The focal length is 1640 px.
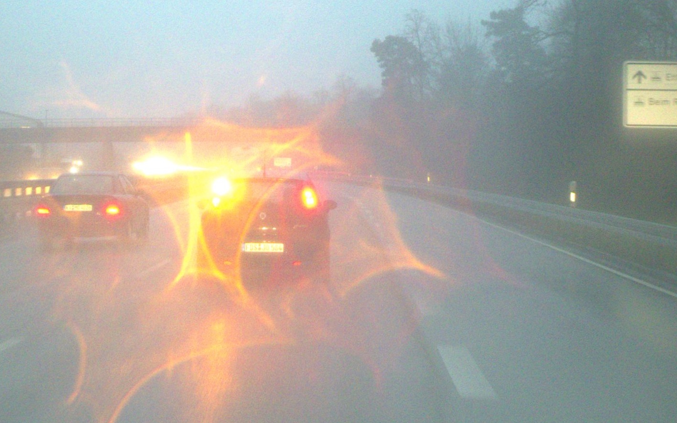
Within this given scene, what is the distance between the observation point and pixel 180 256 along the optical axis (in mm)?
18934

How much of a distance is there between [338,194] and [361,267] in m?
0.91

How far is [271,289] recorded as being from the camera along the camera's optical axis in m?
19.1

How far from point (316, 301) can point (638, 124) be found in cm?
2551

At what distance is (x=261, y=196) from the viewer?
1915 centimetres

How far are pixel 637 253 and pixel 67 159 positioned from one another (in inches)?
775

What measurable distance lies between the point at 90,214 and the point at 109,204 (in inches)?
14.5

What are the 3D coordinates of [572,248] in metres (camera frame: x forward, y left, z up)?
(43.45, -6.20, -0.96)

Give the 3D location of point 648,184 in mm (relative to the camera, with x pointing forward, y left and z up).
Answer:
(43080, -8142, 705)

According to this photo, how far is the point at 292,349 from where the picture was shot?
62.4 ft

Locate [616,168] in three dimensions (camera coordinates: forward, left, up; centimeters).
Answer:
(4318, -731, 113)

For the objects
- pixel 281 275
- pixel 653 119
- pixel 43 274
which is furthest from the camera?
pixel 653 119

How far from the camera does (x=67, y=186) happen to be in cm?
2807

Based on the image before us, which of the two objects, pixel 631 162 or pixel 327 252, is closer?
pixel 327 252

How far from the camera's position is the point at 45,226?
28072 millimetres

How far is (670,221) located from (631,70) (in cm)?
406

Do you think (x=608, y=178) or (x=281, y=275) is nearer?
(x=281, y=275)

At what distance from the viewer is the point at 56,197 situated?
1105 inches

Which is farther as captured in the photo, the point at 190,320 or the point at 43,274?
the point at 43,274

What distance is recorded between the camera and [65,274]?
28158 millimetres

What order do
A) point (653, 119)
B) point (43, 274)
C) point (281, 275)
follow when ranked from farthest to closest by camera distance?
point (653, 119) > point (43, 274) > point (281, 275)

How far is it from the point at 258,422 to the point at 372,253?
31.4 feet

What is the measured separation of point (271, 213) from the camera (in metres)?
19.1
